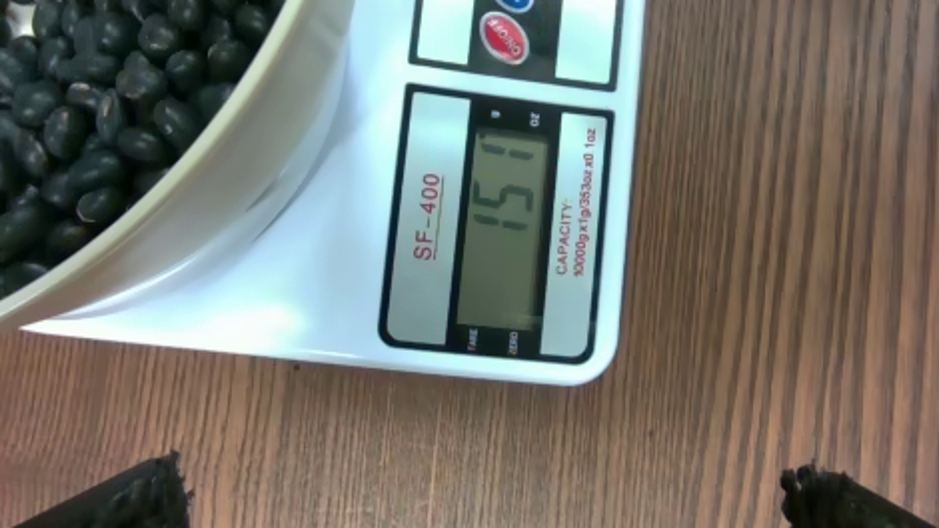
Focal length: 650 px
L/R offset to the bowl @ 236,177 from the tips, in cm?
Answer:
left: 4.1 centimetres
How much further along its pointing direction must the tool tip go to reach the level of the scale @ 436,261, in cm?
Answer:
around 8.0 centimetres
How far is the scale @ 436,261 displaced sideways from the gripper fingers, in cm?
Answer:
left: 1.7 centimetres
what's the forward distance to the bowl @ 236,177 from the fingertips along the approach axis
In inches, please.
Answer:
around 1.1 inches
